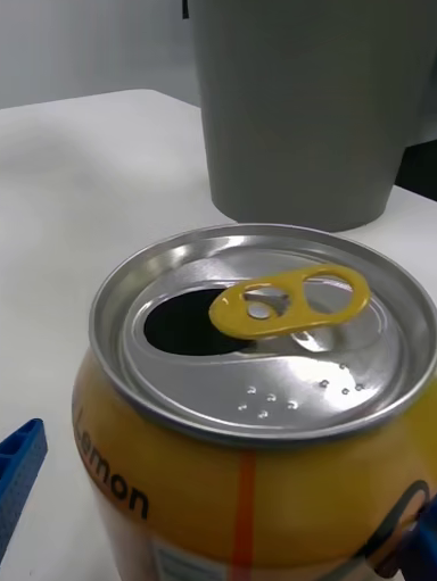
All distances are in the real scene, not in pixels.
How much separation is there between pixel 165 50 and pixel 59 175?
1240 millimetres

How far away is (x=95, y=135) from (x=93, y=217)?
26.5 cm

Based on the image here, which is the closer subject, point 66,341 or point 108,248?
point 66,341

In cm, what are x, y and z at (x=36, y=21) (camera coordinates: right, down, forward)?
(-53.9, -80.2, 130.3)

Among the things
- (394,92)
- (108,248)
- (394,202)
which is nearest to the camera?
(394,92)

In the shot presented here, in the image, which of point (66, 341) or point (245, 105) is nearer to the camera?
point (66, 341)

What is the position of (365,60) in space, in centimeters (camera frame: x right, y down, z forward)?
(9.2, -14.4, 28.6)

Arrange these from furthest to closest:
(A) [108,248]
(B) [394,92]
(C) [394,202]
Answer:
(C) [394,202]
(A) [108,248]
(B) [394,92]

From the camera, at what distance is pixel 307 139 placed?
0.318 m

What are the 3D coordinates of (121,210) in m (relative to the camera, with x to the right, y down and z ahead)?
(-0.090, -0.074, 0.413)

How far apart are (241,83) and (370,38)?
0.283ft

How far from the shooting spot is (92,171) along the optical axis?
50.1 centimetres

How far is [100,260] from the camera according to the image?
1.109 ft

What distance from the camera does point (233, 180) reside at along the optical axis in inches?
14.65

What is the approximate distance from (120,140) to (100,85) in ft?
3.439

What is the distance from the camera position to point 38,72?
137.5 centimetres

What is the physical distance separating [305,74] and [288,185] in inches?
3.14

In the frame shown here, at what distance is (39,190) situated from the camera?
1.492ft

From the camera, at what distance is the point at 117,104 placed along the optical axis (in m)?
0.757

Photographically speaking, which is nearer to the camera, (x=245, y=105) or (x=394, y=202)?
(x=245, y=105)

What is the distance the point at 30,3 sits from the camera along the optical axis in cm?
127.4

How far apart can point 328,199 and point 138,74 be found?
140.0cm

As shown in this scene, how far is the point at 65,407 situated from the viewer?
21.6 cm
